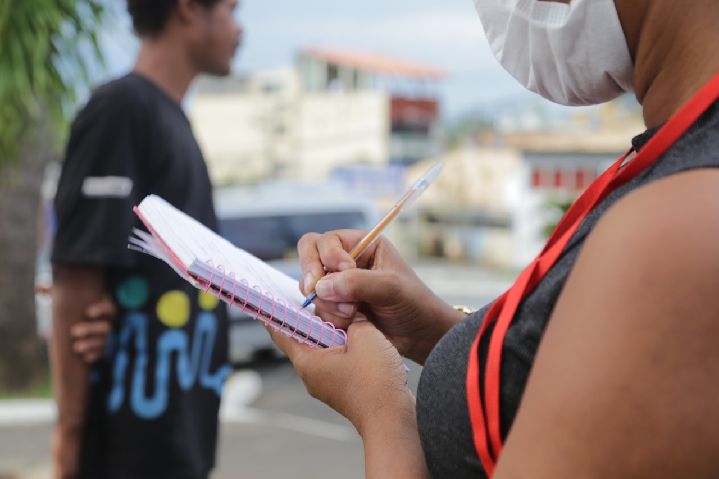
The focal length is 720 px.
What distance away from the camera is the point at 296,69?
3538 centimetres

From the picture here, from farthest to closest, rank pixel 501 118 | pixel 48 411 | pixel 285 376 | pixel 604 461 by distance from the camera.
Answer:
1. pixel 501 118
2. pixel 285 376
3. pixel 48 411
4. pixel 604 461

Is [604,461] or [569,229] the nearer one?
[604,461]

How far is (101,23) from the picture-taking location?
3.80m

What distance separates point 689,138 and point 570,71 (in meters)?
0.23

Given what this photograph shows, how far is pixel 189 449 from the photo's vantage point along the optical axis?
77.5 inches

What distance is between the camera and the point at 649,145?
786 millimetres

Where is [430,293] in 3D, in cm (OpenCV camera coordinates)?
(13, 10, 128)

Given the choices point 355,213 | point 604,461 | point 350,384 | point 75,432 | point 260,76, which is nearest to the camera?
point 604,461

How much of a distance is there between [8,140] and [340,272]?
10.1ft

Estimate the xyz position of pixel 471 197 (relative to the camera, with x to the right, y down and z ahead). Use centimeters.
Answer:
(453, -170, 2925)

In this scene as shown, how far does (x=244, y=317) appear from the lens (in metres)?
10.8

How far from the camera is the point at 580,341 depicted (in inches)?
26.6

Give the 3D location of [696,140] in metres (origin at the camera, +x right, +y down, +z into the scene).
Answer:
(0.35, -0.10, 0.75)

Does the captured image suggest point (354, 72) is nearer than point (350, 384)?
No

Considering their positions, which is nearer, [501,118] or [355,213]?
[355,213]

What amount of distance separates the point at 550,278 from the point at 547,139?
2547cm

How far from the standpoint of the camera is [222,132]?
36.2m

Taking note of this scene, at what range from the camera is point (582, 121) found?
2488 centimetres

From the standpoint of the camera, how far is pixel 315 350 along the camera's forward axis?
1.10 m

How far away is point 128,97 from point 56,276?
0.52 meters

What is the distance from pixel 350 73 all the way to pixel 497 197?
10.8m

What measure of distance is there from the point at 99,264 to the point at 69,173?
0.27 metres
